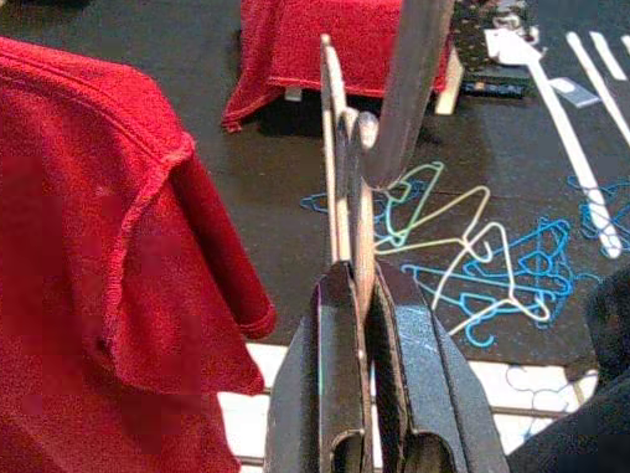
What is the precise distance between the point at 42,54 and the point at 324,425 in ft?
0.64

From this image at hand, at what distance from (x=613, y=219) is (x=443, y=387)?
142.3 centimetres

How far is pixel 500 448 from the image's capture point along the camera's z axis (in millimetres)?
69

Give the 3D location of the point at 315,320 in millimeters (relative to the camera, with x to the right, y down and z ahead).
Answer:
(0, 13, 82)

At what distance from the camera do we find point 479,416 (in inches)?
2.83

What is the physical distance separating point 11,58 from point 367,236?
17.1cm

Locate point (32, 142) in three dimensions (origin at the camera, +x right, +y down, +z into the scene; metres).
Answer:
(-0.119, -0.040, 0.211)

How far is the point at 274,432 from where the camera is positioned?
7.2 centimetres

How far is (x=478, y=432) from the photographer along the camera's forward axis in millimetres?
70

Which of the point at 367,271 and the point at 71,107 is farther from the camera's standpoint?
the point at 71,107

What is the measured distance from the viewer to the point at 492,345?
40.42 inches

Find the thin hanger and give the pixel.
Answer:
(345,186)

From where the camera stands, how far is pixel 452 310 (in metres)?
1.07

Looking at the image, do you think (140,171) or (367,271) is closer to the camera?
(367,271)

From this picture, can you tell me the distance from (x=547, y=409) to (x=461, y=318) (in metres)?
0.23

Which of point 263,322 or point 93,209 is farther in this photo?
point 263,322

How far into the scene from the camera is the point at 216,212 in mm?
293

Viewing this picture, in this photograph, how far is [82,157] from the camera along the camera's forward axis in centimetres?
22.1
